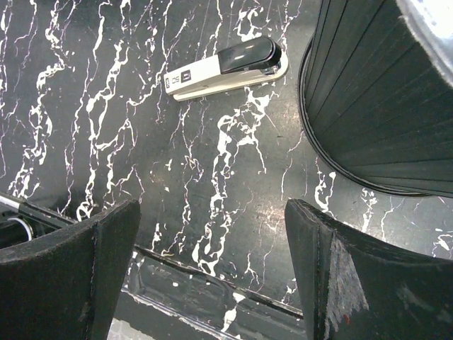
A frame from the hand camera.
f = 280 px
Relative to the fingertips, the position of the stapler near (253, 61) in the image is higher.
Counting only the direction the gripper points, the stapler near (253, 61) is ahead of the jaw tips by 19 centimeters.
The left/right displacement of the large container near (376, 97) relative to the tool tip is 6 centimeters right.
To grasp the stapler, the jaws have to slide right.
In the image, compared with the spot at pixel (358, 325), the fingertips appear higher.
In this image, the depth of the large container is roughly 10 centimeters.
